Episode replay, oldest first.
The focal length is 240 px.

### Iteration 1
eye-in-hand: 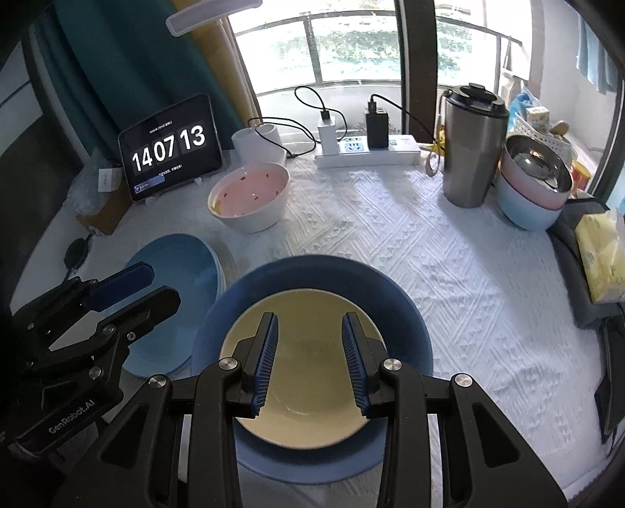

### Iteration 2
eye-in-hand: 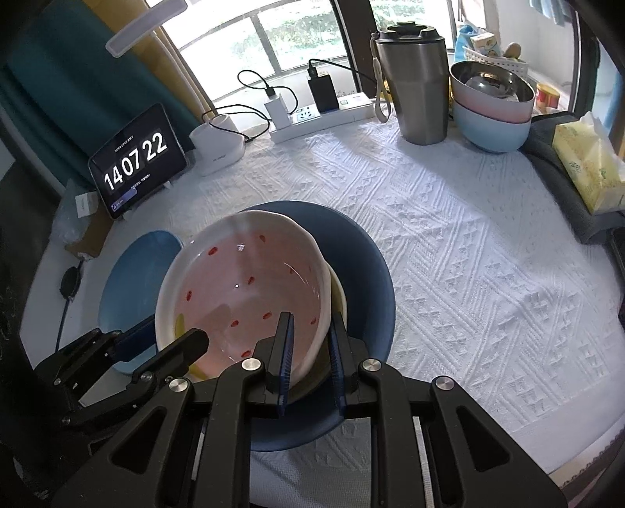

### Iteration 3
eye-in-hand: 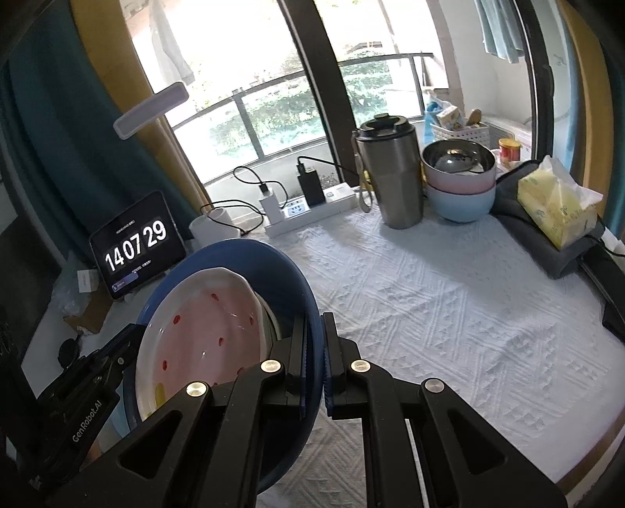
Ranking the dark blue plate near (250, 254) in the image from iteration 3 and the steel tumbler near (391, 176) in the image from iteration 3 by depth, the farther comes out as the steel tumbler.
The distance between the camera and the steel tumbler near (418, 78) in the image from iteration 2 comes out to 0.199 meters.
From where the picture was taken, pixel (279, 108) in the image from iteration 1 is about 1.674 meters away.
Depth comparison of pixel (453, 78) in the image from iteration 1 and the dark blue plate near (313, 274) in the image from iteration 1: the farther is pixel (453, 78) in the image from iteration 1.
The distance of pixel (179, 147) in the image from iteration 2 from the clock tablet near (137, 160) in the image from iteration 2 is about 0.110 meters.
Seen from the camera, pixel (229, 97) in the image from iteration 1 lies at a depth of 0.376 meters.
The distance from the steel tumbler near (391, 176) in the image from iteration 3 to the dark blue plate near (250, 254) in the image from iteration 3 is 0.239 meters.
